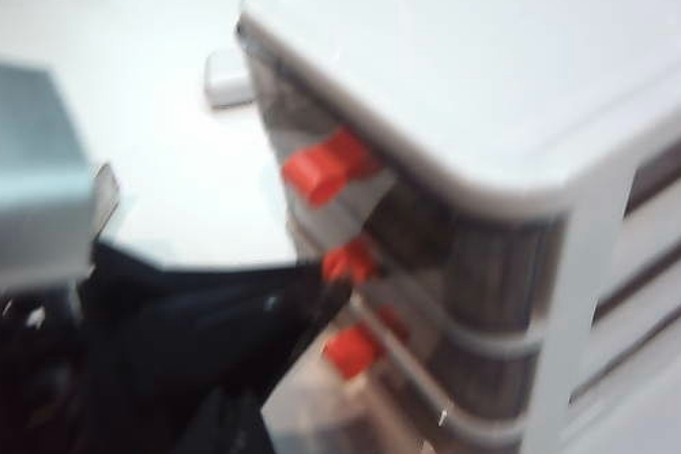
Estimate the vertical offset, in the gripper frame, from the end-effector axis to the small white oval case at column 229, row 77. down 8.6 cm
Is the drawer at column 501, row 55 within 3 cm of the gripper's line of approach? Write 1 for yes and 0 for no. 0
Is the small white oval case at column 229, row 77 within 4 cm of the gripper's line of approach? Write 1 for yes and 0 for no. 0
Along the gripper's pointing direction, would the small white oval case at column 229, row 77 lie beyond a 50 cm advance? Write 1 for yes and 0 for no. 0
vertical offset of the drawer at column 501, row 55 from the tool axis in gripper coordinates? up 2.4 cm
